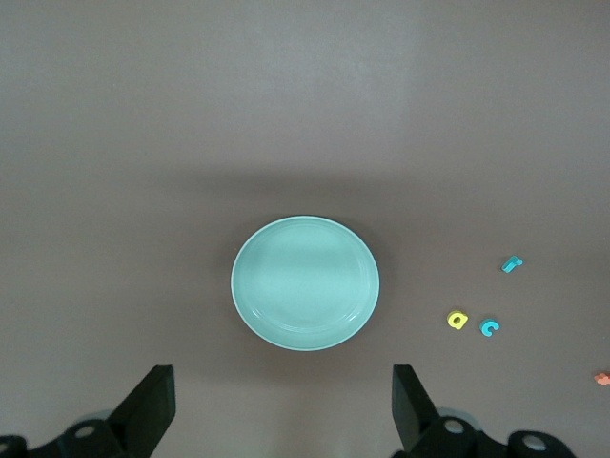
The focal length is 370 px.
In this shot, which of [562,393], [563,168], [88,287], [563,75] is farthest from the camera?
[562,393]

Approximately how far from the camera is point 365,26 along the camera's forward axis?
425 mm

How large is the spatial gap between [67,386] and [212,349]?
247mm

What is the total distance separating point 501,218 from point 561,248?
99mm

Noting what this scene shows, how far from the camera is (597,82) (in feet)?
1.443

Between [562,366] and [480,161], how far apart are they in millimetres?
352

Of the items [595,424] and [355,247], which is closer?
[355,247]

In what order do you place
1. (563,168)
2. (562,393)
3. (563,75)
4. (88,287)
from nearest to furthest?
(563,75)
(563,168)
(88,287)
(562,393)

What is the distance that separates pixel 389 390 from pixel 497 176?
1.161 ft

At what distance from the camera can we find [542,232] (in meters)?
0.496

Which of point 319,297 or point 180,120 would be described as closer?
point 180,120

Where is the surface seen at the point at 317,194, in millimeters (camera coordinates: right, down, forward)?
(13, -51, 484)

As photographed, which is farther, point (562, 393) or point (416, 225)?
point (562, 393)

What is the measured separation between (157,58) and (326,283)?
1.165 feet

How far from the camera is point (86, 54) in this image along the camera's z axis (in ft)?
1.431

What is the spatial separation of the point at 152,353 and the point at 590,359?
66.5cm

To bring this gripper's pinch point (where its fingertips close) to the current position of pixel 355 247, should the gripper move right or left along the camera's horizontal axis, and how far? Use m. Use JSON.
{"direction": "right", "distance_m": 0.073}

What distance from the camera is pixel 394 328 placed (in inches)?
21.34

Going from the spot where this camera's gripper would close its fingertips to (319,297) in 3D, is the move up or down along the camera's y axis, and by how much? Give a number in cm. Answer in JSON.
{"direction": "down", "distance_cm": 2.8}

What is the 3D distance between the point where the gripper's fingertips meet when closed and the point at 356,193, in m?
0.347

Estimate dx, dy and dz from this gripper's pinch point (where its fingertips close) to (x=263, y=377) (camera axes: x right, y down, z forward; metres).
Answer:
(-0.058, 0.161, 0.406)

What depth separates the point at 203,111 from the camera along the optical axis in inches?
17.88

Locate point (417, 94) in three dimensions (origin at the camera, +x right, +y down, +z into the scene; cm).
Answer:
(13.3, -16.8, 44.6)

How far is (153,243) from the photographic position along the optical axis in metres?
0.506

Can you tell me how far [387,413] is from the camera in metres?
0.588

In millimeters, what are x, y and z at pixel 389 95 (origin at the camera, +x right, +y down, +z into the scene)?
(99, -166, 447)

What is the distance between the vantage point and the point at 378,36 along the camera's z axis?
0.428 meters
